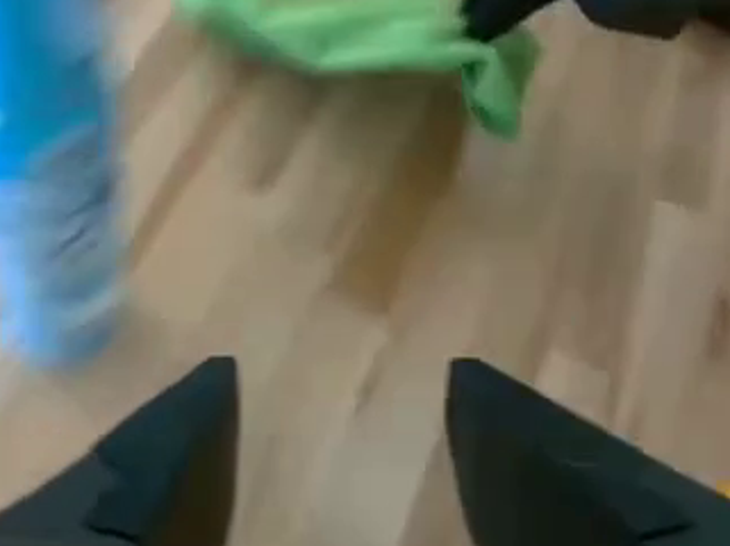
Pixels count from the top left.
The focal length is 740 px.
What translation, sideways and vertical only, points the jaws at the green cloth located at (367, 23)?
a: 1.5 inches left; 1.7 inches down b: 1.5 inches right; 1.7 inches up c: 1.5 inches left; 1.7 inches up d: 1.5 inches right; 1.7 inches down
b
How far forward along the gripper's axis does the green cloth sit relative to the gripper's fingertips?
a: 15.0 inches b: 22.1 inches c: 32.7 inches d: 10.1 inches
a
